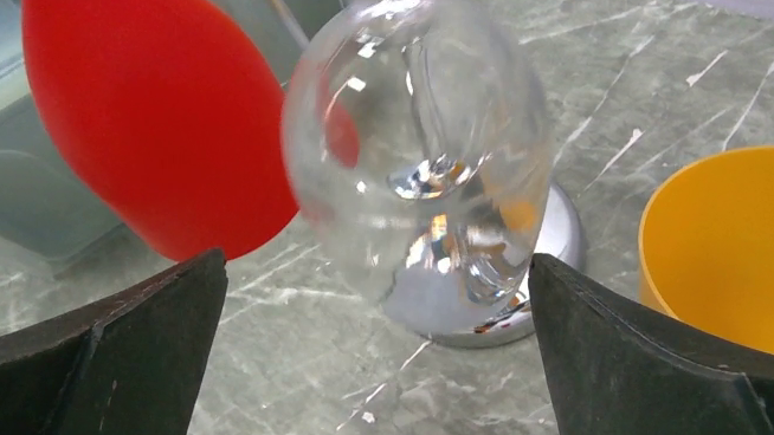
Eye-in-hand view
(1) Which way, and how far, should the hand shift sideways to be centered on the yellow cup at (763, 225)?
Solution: Close to 0.139 m right.
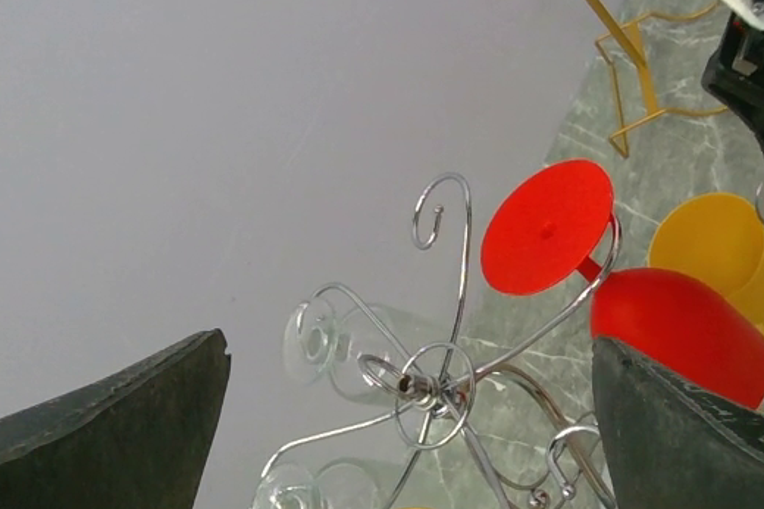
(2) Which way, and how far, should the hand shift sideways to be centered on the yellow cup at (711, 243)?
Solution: Close to 0.218 m right.
